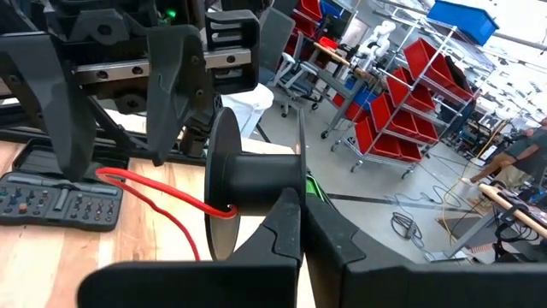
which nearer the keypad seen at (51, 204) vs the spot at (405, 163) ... the keypad seen at (51, 204)
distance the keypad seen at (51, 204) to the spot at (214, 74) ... 1.2 feet
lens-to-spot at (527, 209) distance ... 6.5 feet
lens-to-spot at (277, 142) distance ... 9.8 feet
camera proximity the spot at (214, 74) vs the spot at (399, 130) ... the spot at (214, 74)
